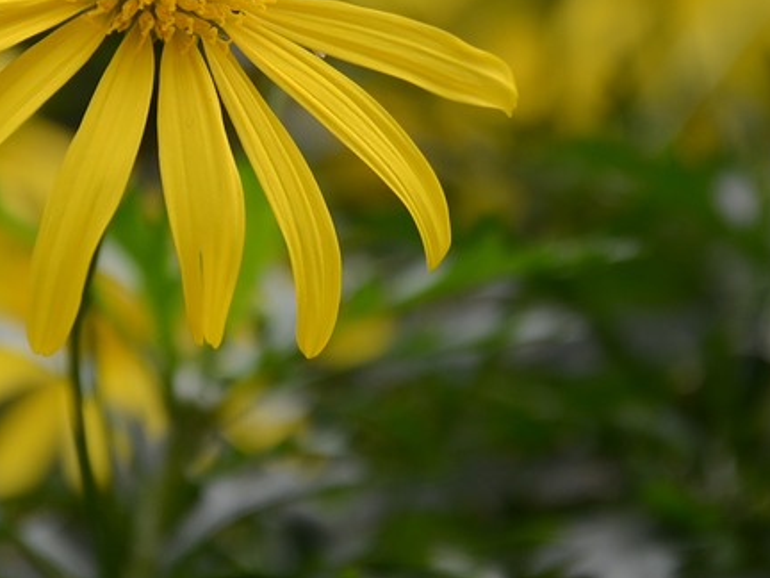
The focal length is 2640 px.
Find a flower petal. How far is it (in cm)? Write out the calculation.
Pixel: (90, 191)
Endpoints: (34, 352), (141, 36)
Size in pixels = sqrt((141 - 34)**2 + (352 - 36)**2) = 334 px
Real size ~ 2.2 cm
Depth = focal length * real size / size in pixels = 2640 * 2.2 / 334 = 17.4 cm
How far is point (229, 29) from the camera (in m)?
0.182
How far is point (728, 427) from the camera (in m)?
0.216
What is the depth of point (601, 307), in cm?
22.6
